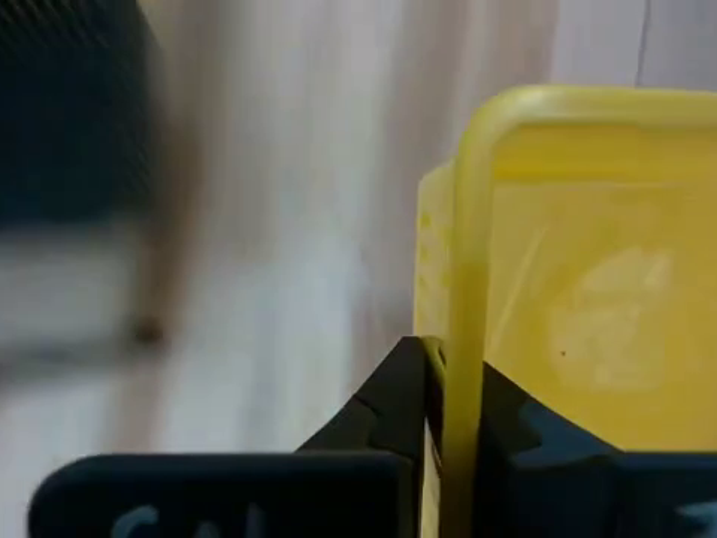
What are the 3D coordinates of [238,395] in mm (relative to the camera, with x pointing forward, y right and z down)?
(257, -63, 67)

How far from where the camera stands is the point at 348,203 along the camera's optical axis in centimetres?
25.4

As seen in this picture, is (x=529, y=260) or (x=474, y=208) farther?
(x=529, y=260)

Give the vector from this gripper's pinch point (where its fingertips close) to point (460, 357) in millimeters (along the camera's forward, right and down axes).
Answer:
(-37, 0, -7)

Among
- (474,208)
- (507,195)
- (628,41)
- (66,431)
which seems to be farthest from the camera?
(66,431)

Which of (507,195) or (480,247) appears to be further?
(507,195)

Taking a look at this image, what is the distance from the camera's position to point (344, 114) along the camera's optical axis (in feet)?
0.845

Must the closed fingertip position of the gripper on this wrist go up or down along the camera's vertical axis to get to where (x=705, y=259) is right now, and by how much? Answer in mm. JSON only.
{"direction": "up", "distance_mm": 23}

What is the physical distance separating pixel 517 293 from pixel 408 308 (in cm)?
9.3

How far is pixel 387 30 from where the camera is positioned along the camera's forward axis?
10.12 inches

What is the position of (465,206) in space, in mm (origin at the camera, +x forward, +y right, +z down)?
(68, 15, -9)

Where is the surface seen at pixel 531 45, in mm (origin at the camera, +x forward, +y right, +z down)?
(245, 89, -115)

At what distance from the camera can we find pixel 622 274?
0.519ft

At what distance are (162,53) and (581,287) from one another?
251 mm

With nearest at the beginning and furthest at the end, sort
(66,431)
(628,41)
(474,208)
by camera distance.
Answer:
(474,208), (628,41), (66,431)

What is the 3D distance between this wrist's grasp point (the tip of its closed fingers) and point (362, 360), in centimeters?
14.3

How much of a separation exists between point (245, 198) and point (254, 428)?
122 millimetres

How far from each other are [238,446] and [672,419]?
0.659 ft

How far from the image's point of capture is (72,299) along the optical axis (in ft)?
0.895

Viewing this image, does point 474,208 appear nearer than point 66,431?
Yes

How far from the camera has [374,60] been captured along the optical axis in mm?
257

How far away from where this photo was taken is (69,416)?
0.271 metres

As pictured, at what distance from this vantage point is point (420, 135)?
0.251 meters

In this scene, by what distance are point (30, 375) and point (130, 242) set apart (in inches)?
3.70

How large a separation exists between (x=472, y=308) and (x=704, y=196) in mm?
128

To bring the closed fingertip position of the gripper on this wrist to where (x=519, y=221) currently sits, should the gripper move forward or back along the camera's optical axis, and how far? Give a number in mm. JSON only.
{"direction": "forward", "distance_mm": 44}

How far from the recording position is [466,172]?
0.222ft
